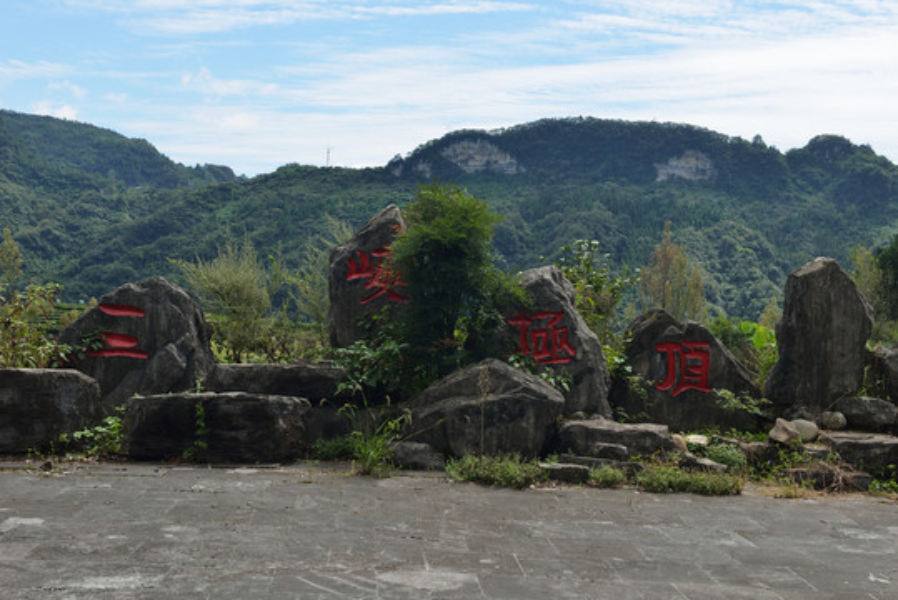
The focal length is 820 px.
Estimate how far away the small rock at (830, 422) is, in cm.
864.1
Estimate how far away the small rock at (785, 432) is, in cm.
825.0
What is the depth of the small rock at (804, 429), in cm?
836.7
